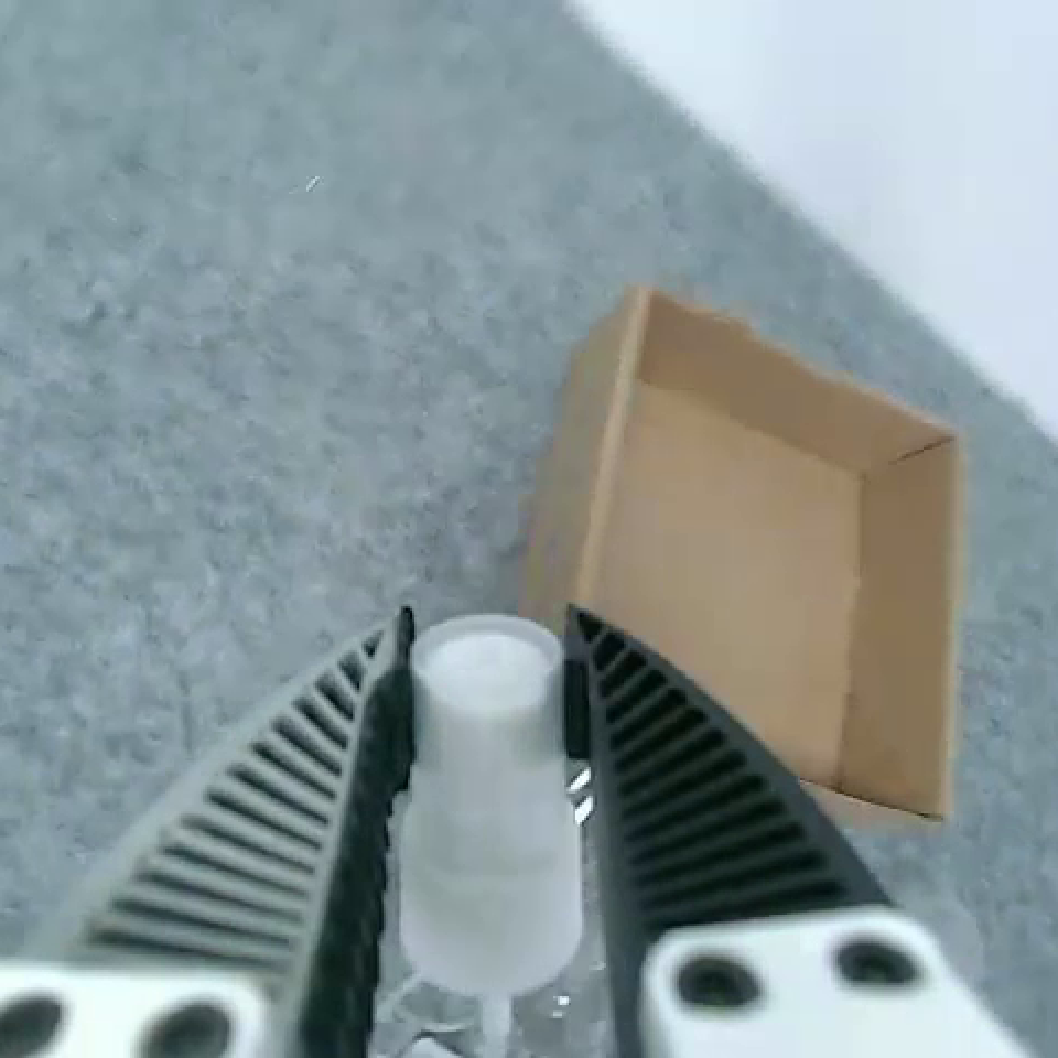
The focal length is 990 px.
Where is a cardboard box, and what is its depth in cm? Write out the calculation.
Position in the image: (884, 554)
Opposite edges: (551, 447), (955, 644)
Apparent size = √((955 - 551)² + (644 - 447)²) = 449 px
True size ≈ 16.0 cm
Distance from the camera = focal length · true size / apparent size = 990 · 16.0 / 449 = 35.3 cm
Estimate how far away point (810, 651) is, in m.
0.37
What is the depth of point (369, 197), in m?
0.33
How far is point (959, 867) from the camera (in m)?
0.36
